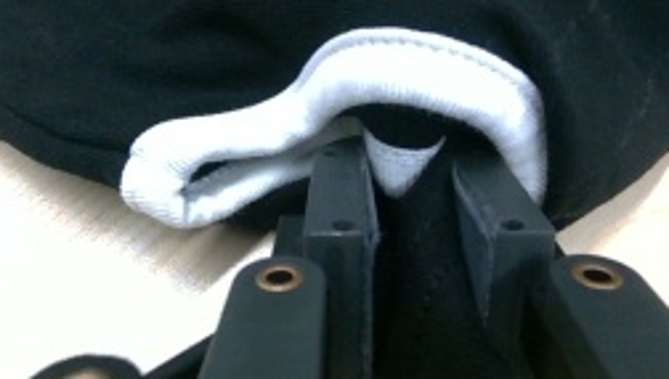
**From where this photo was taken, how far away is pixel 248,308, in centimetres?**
Estimated at 6.7 cm.

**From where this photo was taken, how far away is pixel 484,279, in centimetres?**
Estimated at 7.9 cm.

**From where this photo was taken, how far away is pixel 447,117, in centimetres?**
Estimated at 9.3 cm.

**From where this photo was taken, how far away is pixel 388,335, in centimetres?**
Estimated at 8.8 cm.

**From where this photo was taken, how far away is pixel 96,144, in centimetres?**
Estimated at 10.7 cm.

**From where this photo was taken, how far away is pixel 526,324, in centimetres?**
Estimated at 7.7 cm.

